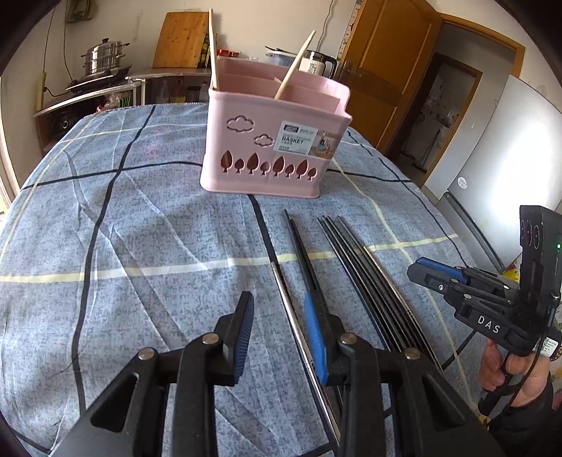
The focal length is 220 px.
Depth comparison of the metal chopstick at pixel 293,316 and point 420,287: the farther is point 420,287.
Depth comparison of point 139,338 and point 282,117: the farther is point 282,117.
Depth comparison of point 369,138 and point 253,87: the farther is point 369,138.
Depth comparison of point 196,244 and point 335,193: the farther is point 335,193.
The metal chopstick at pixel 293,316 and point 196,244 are 97 mm apart.
